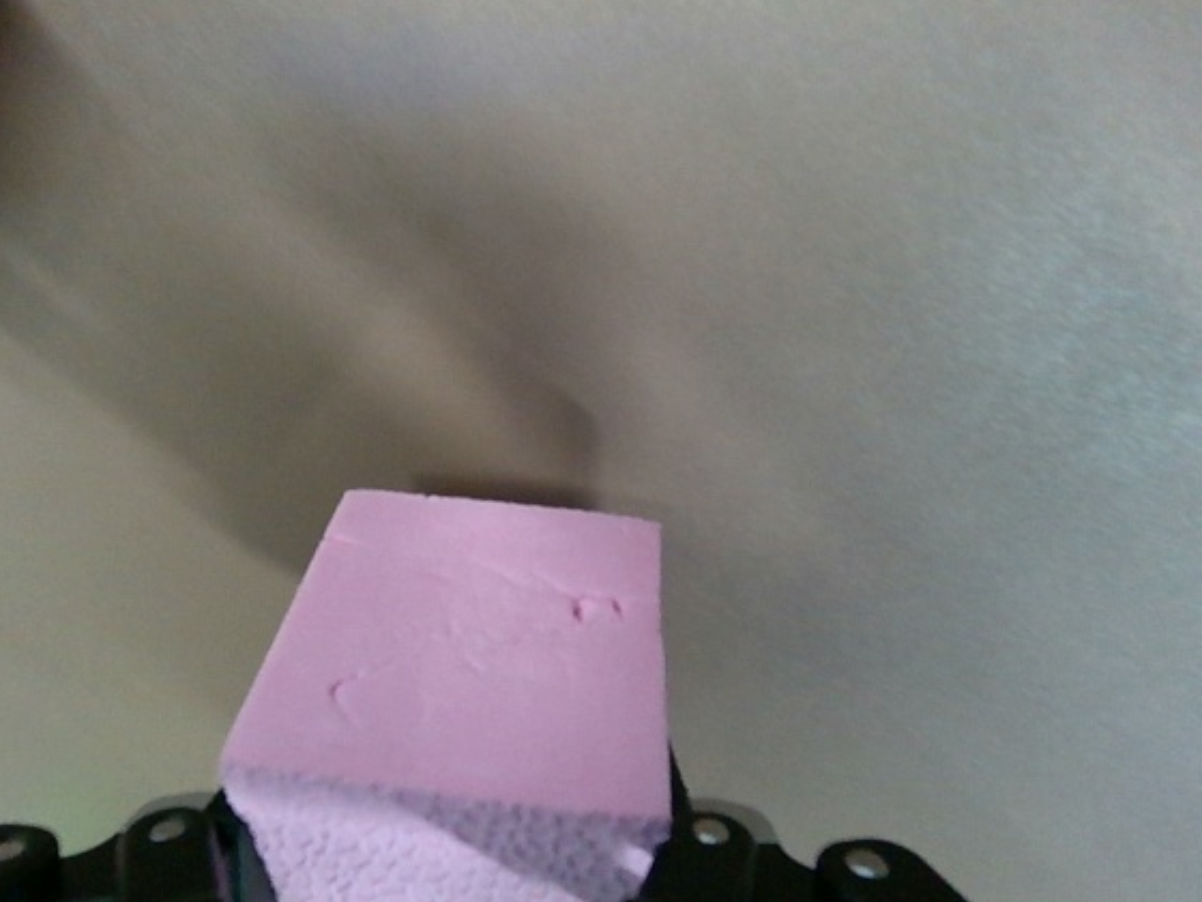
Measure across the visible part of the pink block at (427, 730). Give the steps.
True size ≈ 6.1 cm
Opposite edges: (232, 730), (666, 730)
Apparent size = 666 - 232 = 434 px
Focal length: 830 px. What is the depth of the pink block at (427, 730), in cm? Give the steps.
Depth = focal length × true size / apparent size = 830 × 6.1 / 434 = 11.7 cm
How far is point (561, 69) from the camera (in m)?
0.138
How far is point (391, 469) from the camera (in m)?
0.186
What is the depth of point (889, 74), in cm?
13.0
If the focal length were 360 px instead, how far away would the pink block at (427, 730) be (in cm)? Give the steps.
Depth = focal length × true size / apparent size = 360 × 6.1 / 434 = 5.1 cm
